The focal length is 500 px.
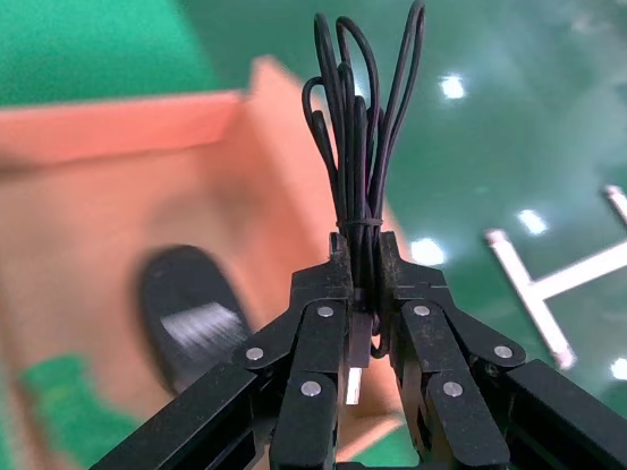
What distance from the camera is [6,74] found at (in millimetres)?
350

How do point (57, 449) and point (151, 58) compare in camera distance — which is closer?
point (57, 449)

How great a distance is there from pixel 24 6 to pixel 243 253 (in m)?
0.251

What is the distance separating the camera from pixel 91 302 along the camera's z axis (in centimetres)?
31.0

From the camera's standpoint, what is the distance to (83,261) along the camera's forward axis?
12.54 inches

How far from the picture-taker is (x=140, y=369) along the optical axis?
0.305 metres

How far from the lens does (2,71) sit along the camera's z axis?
0.349 m

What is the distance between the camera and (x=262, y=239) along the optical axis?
0.381m

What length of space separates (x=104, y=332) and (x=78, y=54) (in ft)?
0.717

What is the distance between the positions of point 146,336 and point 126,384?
0.031 meters

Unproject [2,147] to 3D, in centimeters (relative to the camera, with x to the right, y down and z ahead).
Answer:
(-19.1, -5.4, 31.0)

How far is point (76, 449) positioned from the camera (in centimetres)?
27.4

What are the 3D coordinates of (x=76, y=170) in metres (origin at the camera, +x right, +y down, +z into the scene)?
(-0.162, -0.044, 0.344)

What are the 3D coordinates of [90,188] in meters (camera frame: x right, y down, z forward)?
(-0.152, -0.032, 0.342)

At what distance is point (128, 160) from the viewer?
0.364 m

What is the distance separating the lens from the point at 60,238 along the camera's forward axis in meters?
0.319

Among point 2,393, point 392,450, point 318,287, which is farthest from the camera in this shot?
point 392,450

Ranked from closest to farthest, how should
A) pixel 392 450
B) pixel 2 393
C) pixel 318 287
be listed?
pixel 318 287 < pixel 2 393 < pixel 392 450

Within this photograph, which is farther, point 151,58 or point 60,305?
point 151,58

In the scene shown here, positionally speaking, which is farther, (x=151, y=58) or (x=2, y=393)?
(x=151, y=58)

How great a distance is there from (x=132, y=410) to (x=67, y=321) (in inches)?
2.61

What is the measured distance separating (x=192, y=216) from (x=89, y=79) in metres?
0.132

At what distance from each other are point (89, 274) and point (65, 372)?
6.1 cm
